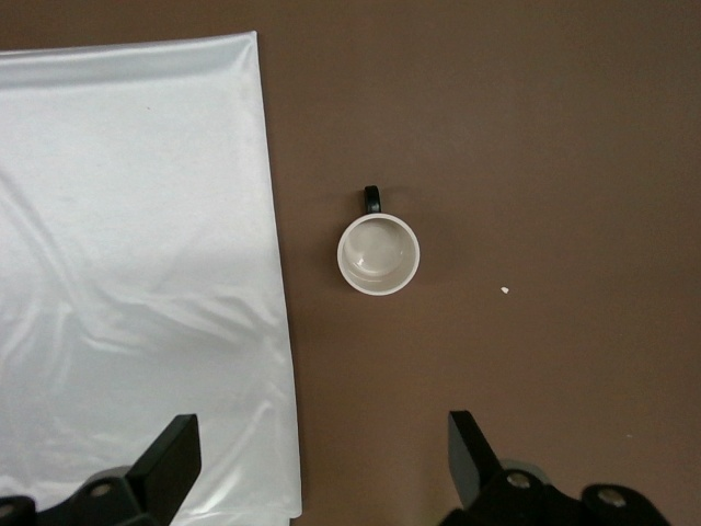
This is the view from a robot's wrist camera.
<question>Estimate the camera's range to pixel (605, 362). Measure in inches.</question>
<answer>The depth is 23 inches.</answer>
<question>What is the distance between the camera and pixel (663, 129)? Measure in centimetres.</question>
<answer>54 centimetres.</answer>
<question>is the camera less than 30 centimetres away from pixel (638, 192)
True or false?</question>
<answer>false</answer>
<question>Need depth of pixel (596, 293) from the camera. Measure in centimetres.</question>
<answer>The camera is 58 centimetres from pixel (596, 293).</answer>
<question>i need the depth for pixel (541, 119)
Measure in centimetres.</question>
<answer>Maybe 54 centimetres.</answer>
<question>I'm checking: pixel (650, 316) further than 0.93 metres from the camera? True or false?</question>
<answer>false</answer>
